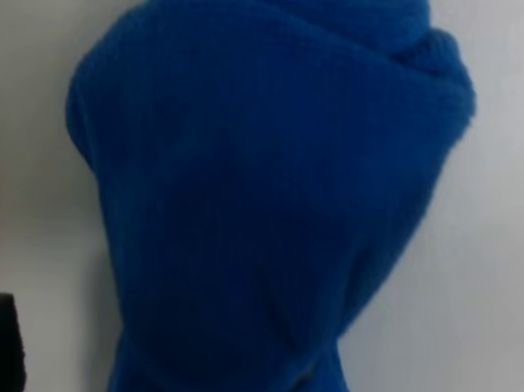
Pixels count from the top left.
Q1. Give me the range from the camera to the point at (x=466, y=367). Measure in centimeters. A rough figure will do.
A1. 17

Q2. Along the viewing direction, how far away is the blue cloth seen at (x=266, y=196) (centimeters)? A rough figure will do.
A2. 10

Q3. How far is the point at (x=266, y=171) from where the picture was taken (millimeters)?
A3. 98

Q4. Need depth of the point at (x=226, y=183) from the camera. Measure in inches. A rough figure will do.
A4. 4

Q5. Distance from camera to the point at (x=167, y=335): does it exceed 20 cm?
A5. no

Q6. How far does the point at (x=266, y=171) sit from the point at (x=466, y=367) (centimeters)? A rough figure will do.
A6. 11

